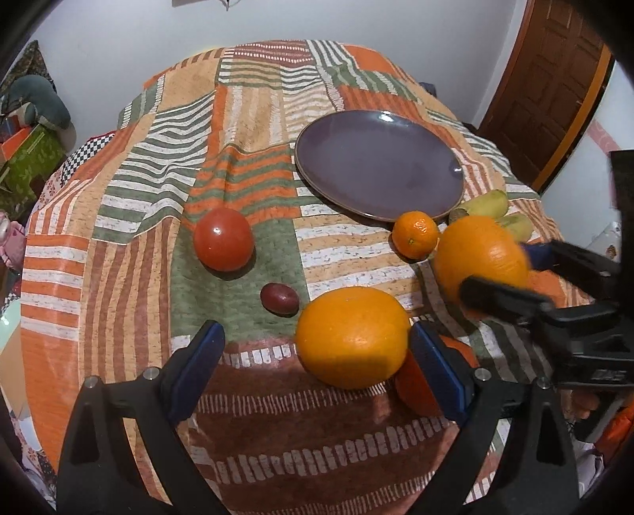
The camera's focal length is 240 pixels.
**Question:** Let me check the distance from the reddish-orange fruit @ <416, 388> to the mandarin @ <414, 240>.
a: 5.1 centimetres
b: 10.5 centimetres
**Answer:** b

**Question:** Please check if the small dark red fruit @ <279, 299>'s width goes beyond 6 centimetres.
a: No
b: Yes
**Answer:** a

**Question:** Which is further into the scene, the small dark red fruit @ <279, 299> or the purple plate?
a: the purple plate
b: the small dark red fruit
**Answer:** a

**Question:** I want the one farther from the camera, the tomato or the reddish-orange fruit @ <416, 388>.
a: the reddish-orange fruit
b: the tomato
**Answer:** b

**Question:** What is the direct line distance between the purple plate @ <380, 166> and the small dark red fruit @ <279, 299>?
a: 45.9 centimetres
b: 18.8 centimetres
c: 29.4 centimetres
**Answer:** b

